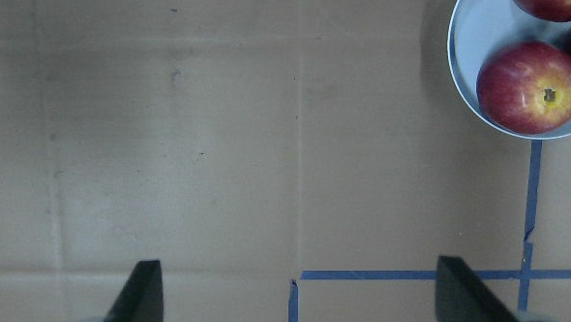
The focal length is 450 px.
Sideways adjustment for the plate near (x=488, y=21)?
Right 19.4 centimeters
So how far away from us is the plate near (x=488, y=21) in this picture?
41.7 centimeters
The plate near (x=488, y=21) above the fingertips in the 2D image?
Yes
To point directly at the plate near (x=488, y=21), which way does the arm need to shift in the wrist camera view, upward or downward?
Up
